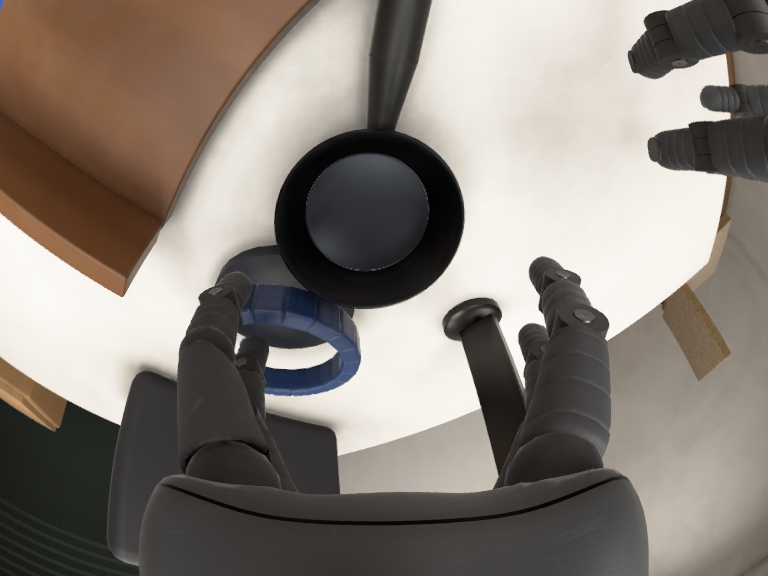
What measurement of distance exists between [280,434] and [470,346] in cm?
32.2

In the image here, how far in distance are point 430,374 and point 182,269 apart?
30.3 centimetres

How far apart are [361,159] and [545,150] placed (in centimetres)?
11.8

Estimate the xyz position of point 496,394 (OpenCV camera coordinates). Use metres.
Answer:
(0.092, 0.087, 0.213)

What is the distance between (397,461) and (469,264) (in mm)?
1045

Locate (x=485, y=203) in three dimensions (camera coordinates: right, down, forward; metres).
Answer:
(0.068, -0.057, 0.180)

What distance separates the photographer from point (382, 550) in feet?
0.070

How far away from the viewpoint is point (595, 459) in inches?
1.29

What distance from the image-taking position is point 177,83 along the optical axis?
0.282ft

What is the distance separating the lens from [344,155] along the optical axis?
0.142 metres

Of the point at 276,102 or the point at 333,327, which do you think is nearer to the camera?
the point at 276,102

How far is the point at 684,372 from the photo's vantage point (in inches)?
52.60

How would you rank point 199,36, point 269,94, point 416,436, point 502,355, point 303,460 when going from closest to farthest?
1. point 199,36
2. point 269,94
3. point 502,355
4. point 303,460
5. point 416,436

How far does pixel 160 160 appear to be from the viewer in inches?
4.37

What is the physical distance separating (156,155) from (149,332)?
22.1 cm

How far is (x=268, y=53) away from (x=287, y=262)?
0.356ft

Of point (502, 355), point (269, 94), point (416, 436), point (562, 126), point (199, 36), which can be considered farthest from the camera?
point (416, 436)

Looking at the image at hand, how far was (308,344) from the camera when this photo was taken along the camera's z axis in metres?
0.252

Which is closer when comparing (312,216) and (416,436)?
(312,216)

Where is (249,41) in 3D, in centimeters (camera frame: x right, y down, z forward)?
(-5.7, -10.5, 8.2)

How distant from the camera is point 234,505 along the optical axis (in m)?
0.027

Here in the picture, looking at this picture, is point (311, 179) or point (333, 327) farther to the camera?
point (333, 327)

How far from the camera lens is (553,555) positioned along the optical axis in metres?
0.018
